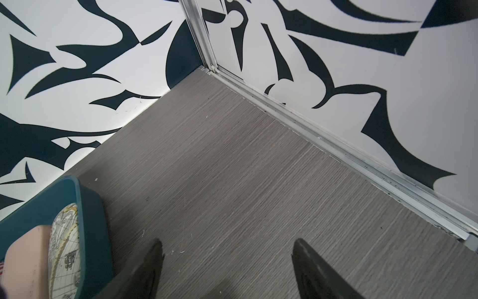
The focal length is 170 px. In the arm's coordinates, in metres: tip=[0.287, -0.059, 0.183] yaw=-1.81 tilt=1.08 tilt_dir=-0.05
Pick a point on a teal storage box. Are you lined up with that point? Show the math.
Teal storage box: pixel (91, 206)
Spot straight below the gripper: (271, 260)
Gap right in the picture: about -0.312 m
Gap up in the picture: about 0.078 m
Picture right, in the arm's axes = (cos(yaw), sin(yaw)) = (cos(-1.81), sin(-1.81)) = (-0.237, -0.972)
Picture up, in the arm's axes = (-sin(yaw), cos(yaw)) = (0.972, -0.237)
Move = gap right * picture right + gap up * picture up = -0.312 * (-0.237, -0.972) + 0.078 * (0.972, -0.237) = (0.150, 0.285) m
Target = tip + move = (0.287, -0.059) + (0.150, 0.285) = (0.437, 0.226) m
Distance to move = sqrt(0.150^2 + 0.285^2) = 0.322 m
Lined up (within 0.02 m)? 0.322 >= 0.02, so no
